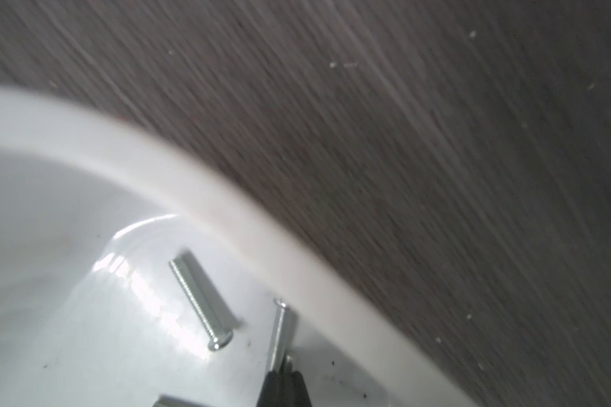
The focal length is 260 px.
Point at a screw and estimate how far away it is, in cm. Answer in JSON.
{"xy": [220, 335], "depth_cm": 9.3}
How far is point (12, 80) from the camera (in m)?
0.079
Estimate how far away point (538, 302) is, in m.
0.100
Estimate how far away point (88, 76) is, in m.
0.080
